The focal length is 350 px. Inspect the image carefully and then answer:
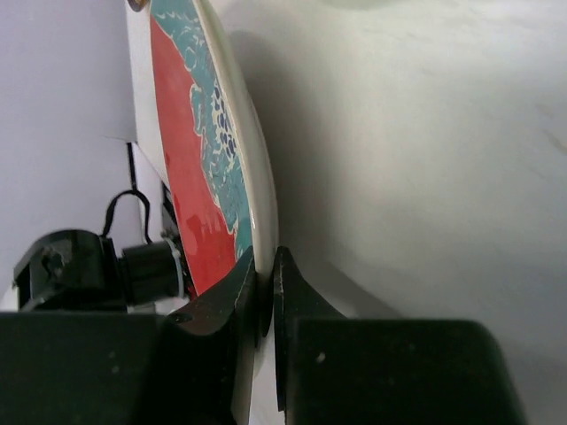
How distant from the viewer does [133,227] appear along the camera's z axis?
66.7cm

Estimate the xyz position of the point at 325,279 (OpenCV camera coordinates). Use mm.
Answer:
(19, 28, 158)

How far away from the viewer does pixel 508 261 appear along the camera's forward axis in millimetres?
87

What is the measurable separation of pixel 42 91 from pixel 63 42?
77 millimetres

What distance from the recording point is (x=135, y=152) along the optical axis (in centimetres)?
58.1

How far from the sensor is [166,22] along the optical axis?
202mm

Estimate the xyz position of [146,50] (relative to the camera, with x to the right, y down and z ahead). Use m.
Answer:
(-0.164, -0.201, 0.412)

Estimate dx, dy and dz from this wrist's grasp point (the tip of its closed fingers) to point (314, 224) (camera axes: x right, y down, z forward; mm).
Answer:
(21, -14, 9)

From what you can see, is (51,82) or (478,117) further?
(51,82)

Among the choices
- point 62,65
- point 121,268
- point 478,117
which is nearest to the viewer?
point 478,117

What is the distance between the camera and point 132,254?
338mm

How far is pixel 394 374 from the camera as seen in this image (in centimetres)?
3.1

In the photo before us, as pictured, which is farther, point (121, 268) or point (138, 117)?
point (138, 117)

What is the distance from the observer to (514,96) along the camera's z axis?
80mm

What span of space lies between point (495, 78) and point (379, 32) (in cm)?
4.3

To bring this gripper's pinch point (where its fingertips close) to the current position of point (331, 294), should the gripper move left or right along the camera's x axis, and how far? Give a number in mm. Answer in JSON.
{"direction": "right", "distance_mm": 28}

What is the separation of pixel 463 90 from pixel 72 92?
0.592m

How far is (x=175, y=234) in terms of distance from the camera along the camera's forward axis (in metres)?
0.383

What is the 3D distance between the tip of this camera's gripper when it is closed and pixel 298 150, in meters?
0.051

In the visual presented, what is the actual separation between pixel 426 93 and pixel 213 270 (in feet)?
0.571

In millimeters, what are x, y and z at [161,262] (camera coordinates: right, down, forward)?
(-120, 44, 342)

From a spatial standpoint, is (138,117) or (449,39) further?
(138,117)

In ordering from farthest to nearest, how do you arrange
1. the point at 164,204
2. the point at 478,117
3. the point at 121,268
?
1. the point at 164,204
2. the point at 121,268
3. the point at 478,117

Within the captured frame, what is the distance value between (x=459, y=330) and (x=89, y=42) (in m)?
0.624

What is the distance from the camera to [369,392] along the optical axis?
3.0 cm

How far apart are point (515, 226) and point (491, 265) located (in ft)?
0.041

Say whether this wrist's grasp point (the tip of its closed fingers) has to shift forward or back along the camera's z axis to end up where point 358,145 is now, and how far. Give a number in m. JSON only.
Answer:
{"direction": "back", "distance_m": 0.022}
